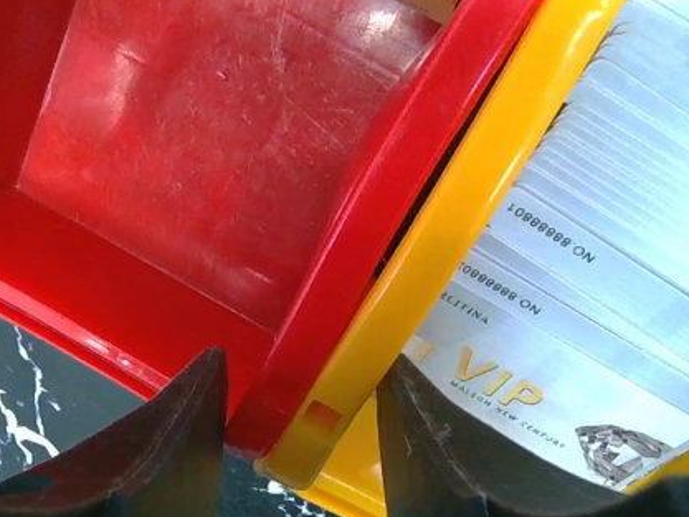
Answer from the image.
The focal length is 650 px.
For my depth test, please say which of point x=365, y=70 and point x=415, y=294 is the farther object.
point x=365, y=70
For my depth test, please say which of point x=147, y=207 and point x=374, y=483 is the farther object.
point x=147, y=207
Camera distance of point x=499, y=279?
0.169 meters
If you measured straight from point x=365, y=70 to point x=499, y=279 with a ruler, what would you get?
0.066 meters
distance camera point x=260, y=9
0.177 meters
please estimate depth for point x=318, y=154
0.186 meters
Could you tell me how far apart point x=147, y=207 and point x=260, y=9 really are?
0.067 meters
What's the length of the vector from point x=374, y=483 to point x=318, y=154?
0.091 meters
